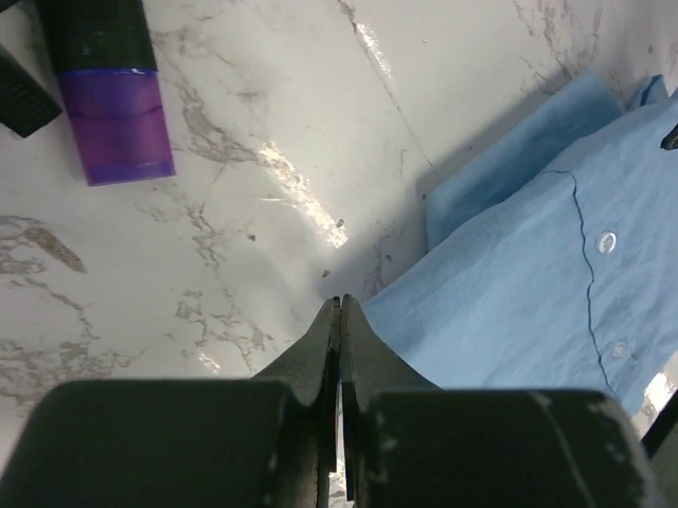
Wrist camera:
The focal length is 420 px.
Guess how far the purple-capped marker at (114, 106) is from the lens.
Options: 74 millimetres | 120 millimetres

120 millimetres

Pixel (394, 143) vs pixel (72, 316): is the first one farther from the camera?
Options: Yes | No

Yes

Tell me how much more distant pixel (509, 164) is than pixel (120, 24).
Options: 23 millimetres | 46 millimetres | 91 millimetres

91 millimetres

